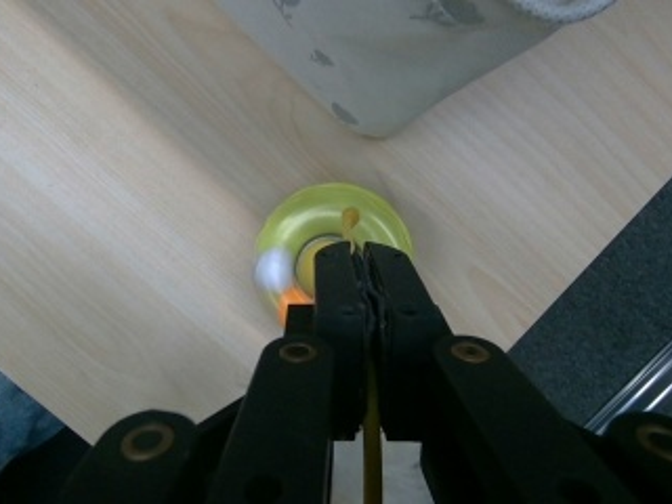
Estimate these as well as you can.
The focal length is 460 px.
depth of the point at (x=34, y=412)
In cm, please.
33.2

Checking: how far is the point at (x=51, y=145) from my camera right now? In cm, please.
27.2

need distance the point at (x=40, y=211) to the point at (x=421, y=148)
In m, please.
0.240

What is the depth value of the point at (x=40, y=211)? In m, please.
0.275

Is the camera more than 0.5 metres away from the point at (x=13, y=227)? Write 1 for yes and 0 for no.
0

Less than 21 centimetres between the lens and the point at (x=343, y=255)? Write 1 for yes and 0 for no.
1

